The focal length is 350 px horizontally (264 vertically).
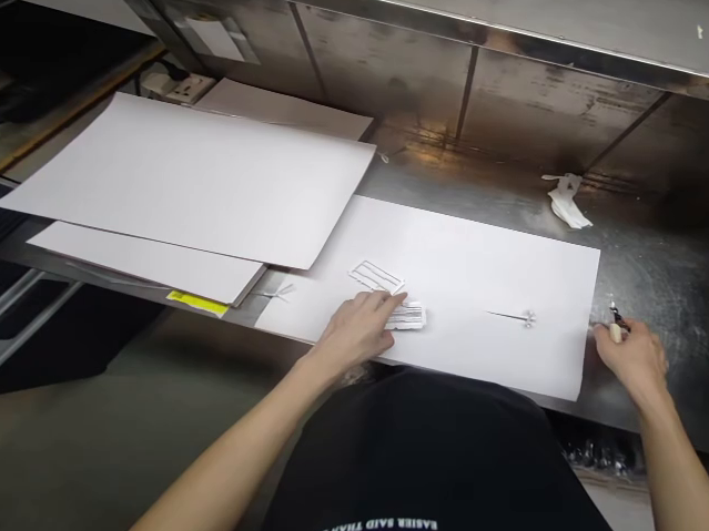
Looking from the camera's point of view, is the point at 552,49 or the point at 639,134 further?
the point at 639,134

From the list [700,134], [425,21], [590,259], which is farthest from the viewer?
[590,259]

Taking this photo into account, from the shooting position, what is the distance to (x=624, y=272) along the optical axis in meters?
0.53

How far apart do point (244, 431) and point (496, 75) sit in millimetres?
618

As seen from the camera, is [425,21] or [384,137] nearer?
[425,21]

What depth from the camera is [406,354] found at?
541 mm

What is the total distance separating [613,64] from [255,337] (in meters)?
1.34

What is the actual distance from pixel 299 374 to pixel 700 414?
0.58 metres

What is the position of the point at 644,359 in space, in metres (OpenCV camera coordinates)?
(0.348, 0.156, 0.381)

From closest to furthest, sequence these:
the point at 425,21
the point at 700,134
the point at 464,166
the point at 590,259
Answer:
1. the point at 425,21
2. the point at 700,134
3. the point at 590,259
4. the point at 464,166

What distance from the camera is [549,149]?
53.7 cm

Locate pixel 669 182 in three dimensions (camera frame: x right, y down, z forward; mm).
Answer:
(566, -194, 503)

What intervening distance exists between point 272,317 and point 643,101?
665 mm

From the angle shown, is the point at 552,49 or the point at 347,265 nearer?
the point at 552,49

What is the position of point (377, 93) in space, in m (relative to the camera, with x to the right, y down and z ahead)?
(0.034, -0.391, 0.566)

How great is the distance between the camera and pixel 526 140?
21.24 inches

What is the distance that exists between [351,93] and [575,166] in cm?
45.5

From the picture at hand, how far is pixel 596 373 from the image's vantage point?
49.7 cm

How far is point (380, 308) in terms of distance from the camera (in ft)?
1.61

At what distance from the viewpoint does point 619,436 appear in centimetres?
58.3

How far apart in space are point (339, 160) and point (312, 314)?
332mm

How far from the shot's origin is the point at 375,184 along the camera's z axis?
63.4 cm

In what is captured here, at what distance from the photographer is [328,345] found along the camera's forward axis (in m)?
0.46
